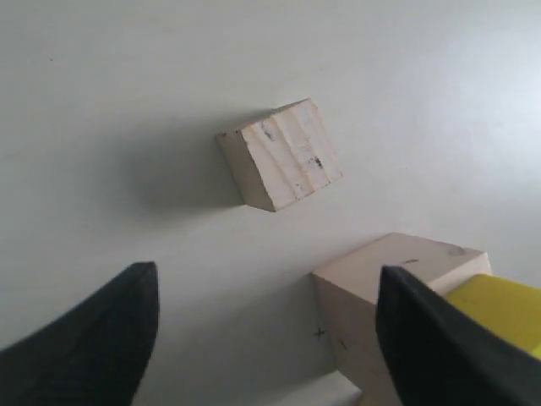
depth at the small pale wood cube at <281, 156>:
23 cm
the small pale wood cube at <281, 156> breadth:
6 cm
